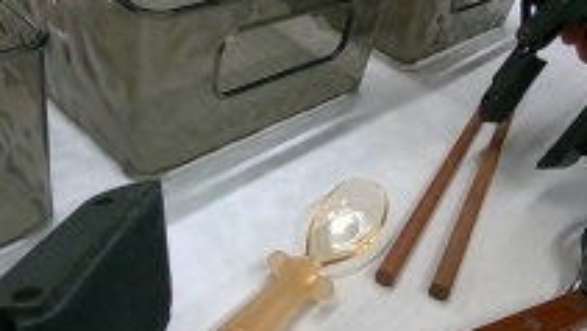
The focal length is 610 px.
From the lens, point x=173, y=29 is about 8.4 in away.
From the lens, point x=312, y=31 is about 11.7 in away.
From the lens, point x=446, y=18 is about 14.6 in away.
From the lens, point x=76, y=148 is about 10.3 in away.
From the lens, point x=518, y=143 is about 13.1 in away.
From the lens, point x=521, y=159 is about 12.6 in away.
